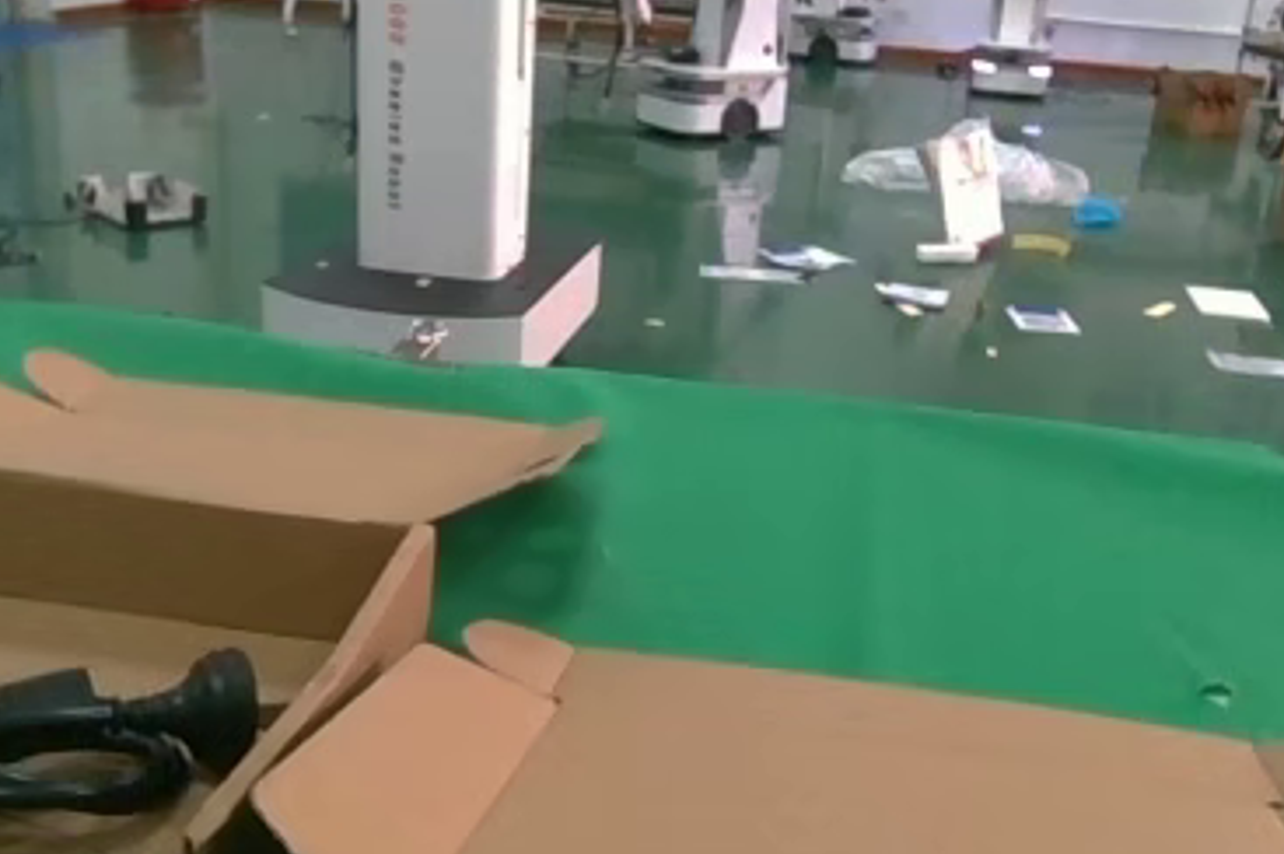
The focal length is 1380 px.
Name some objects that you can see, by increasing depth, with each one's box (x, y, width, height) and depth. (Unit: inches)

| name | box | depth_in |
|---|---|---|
| clear plastic bag | [843, 140, 249, 66] | 197.8 |
| open cardboard box | [1151, 70, 109, 70] | 249.0 |

